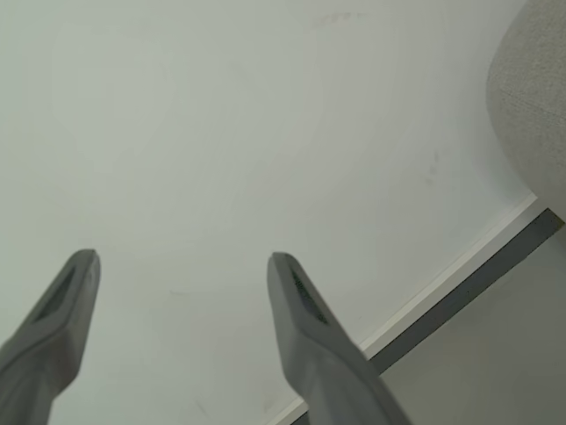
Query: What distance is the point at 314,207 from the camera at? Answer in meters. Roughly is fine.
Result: I'd say 0.61m.
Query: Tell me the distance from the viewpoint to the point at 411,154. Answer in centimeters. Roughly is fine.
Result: That's 59cm.
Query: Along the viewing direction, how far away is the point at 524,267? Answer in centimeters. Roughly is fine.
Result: Roughly 67cm.
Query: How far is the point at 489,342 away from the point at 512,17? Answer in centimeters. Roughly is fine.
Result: That's roughly 41cm.
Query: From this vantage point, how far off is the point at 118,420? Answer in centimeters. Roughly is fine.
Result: It's about 75cm away.
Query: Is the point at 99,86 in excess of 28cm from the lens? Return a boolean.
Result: true
